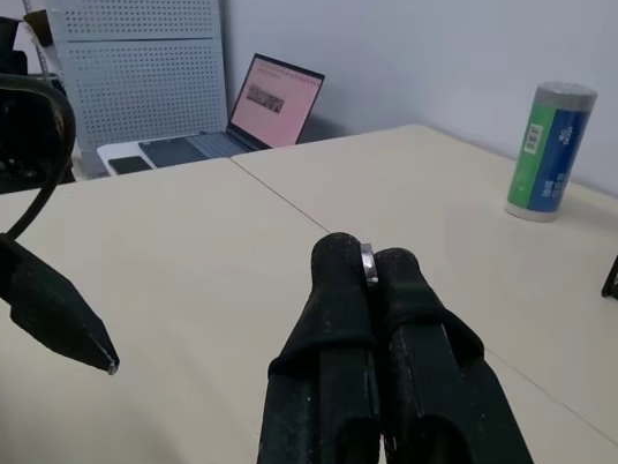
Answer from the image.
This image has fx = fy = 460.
> Range to the spot at pixel (254, 113)?
a) 263.7 centimeters
b) 122.3 centimeters
b
> Measure the straight-line distance from the spot at pixel (347, 304) to the spot at pixel (235, 307).
a) 14.5 centimeters
b) 70.0 centimeters
c) 153.5 centimeters
d) 31.9 centimeters
d
> Which would the camera see as farther away: the spot at pixel (235, 307) or the spot at pixel (341, 242)?
a) the spot at pixel (341, 242)
b) the spot at pixel (235, 307)
b
> closer to camera: the spot at pixel (585, 251) or the spot at pixel (165, 354)?
a) the spot at pixel (165, 354)
b) the spot at pixel (585, 251)
a
> Between the spot at pixel (193, 436) and the spot at pixel (347, 304), which is further from where the shot was taken?
a) the spot at pixel (347, 304)
b) the spot at pixel (193, 436)
b
> Based on this photo, what's the distance between the spot at pixel (193, 436) and the spot at pixel (254, 113)?
a) 169.8 centimeters
b) 104.9 centimeters
c) 64.8 centimeters
d) 40.0 centimeters
b
